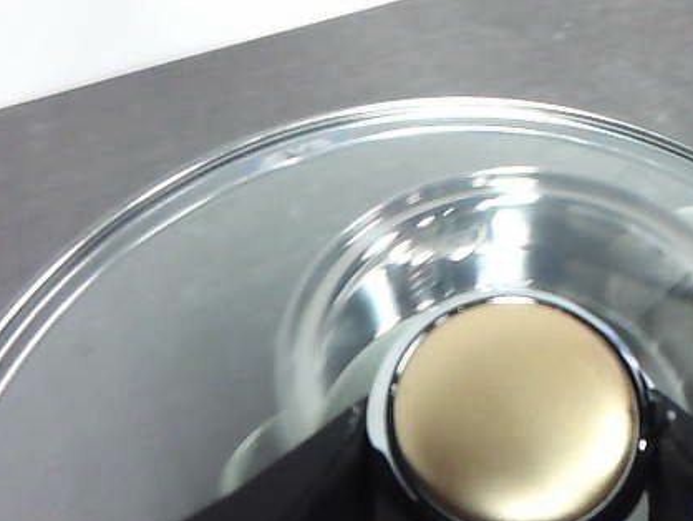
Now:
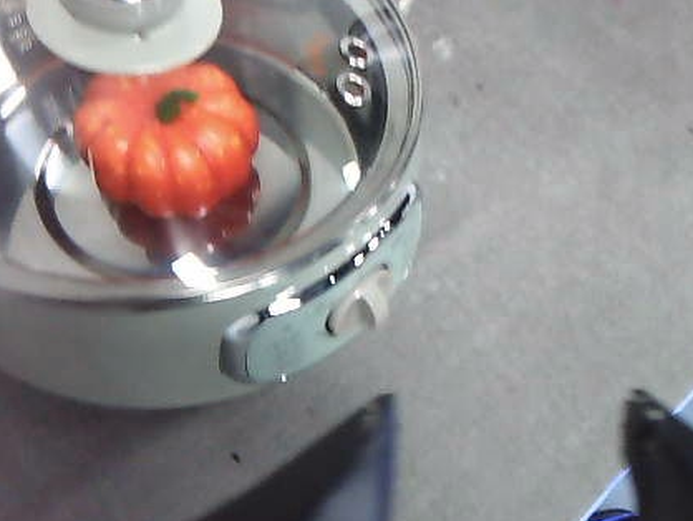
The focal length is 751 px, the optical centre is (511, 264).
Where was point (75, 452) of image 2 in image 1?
out of view
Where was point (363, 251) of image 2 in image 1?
out of view
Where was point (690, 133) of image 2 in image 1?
out of view
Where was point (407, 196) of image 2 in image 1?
out of view
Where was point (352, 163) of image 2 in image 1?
hidden
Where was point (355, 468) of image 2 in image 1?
on the gripper
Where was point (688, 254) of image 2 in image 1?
out of view
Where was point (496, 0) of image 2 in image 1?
out of view
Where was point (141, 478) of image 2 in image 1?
out of view
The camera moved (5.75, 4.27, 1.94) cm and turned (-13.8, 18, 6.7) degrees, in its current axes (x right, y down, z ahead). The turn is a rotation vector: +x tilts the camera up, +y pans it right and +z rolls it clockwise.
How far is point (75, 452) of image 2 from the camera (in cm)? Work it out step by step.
Match in image 1: out of view, so can't triangulate
Depth by eye ≈ 37.9 cm
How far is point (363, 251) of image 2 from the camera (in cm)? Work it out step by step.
Match in image 1: out of view, so can't triangulate
Depth by eye ≈ 33.5 cm
